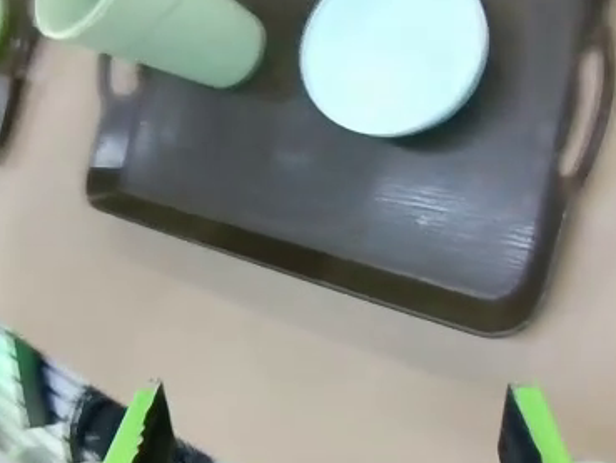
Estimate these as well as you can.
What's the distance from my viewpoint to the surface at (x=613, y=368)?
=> Depth: 319 mm.
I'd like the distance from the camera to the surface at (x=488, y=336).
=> Depth: 329 mm.
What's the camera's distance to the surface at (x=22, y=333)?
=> Close to 580 mm.
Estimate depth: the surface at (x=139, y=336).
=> Somewhere near 496 mm.
